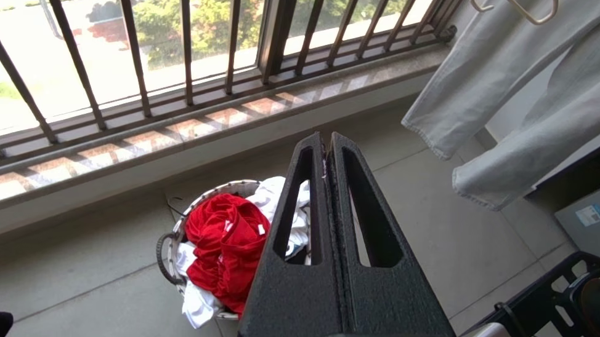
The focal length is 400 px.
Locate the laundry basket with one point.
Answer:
(167,243)

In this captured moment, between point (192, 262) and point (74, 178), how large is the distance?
0.458 meters

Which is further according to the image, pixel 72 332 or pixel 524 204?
pixel 524 204

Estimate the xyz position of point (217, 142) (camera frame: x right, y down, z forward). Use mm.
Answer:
(-283, -87, 1351)

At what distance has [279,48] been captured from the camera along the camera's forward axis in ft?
4.146

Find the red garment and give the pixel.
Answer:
(221, 243)

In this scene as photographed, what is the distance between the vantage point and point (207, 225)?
1001 millimetres

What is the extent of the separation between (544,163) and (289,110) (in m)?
0.803

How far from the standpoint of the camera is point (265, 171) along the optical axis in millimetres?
1552

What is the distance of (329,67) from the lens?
4.706 ft

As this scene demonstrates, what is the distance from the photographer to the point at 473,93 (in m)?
0.982

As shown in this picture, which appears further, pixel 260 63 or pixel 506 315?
pixel 260 63

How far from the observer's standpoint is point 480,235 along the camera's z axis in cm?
163.3

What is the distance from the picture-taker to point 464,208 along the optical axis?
5.479 feet

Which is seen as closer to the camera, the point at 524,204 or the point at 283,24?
the point at 283,24

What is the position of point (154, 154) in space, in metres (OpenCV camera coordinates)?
(-0.450, -0.045, 1.224)

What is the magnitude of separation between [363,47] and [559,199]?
1143 mm

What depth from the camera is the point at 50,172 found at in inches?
43.65

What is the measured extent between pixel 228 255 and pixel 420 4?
1103mm
